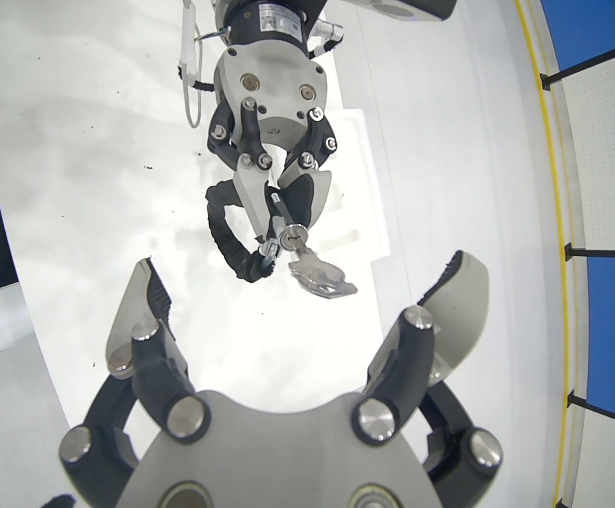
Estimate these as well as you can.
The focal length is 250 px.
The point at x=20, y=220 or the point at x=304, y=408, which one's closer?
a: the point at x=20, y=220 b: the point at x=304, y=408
a
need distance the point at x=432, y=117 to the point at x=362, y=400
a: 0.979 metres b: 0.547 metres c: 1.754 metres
c
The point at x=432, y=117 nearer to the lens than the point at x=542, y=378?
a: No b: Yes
b
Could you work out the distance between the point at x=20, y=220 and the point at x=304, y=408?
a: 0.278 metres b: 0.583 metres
b
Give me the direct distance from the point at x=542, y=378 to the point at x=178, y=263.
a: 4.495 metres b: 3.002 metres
b
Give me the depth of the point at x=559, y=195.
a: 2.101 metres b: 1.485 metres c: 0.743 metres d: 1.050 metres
a
